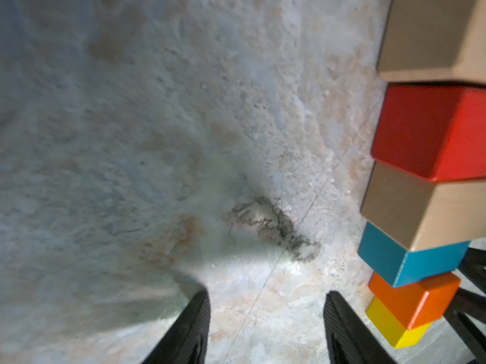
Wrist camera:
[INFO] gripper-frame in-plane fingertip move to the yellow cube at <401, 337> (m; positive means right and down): (0.083, 0.048)
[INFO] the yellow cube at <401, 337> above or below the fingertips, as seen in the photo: below
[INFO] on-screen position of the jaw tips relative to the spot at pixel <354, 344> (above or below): above
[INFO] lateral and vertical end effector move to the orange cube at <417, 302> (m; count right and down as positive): (0.079, 0.013)
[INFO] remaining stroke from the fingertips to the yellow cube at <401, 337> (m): 0.011
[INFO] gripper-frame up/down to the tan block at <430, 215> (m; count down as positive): -0.041
